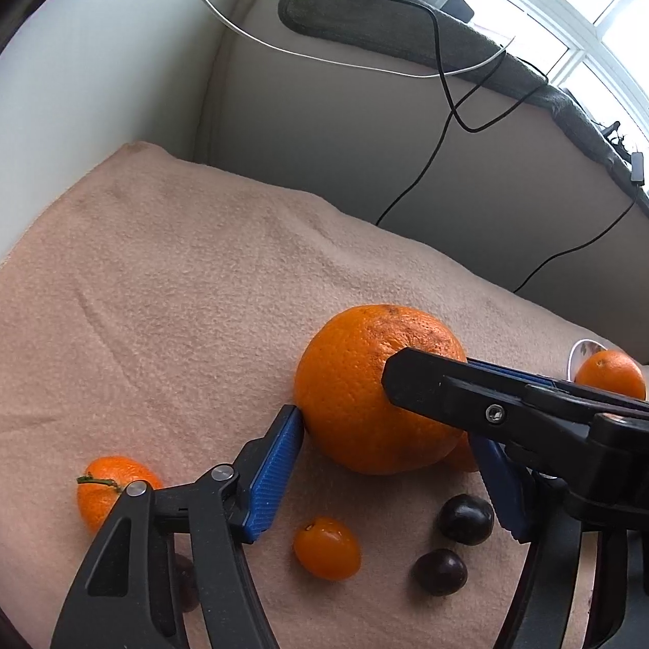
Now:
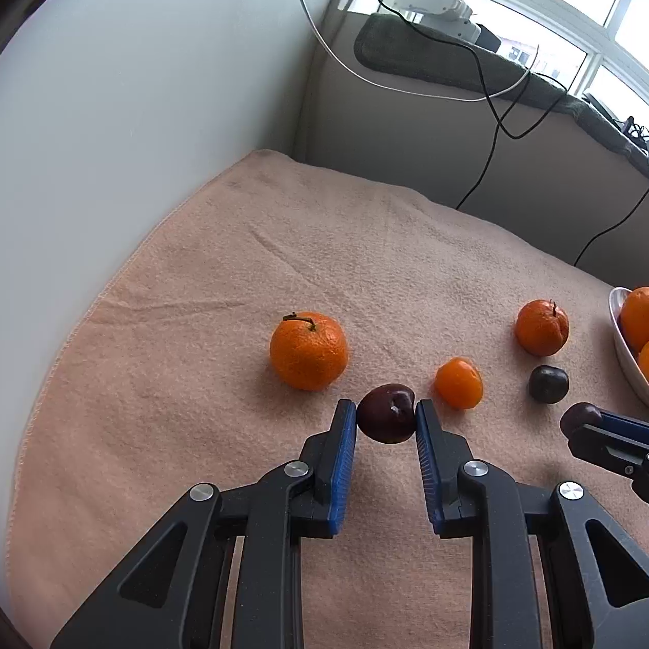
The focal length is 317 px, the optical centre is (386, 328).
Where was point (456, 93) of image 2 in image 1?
[402, 68]
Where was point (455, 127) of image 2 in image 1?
[395, 110]
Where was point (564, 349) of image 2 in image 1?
hidden
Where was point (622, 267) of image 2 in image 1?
[579, 288]
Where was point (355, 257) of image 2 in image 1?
[197, 329]
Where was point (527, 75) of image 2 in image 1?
[500, 54]
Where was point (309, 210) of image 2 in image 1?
[155, 243]
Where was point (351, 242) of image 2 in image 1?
[197, 301]
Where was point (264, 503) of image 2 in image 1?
on the gripper
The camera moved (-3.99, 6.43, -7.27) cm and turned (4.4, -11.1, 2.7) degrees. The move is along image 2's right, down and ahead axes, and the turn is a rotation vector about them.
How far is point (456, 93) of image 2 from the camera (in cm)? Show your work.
Match in image 1: (402, 68)
Lens distortion: too large to triangulate
Estimated depth ≈ 32.2 cm
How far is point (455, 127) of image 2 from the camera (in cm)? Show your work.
Match in image 1: (395, 110)
Lens distortion: too large to triangulate
Estimated depth ≈ 35.6 cm
